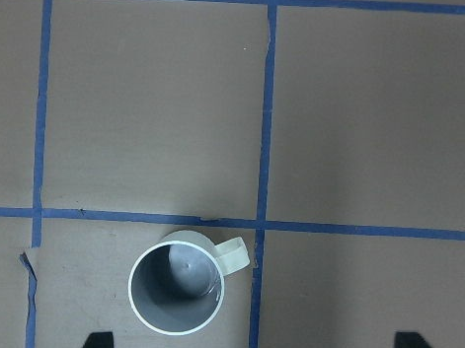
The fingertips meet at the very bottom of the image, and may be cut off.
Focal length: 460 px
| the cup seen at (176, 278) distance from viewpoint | 49.2 cm |
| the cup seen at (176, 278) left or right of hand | left |
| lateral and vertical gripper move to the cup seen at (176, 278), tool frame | 5.4 cm to the left, 8.4 cm down |
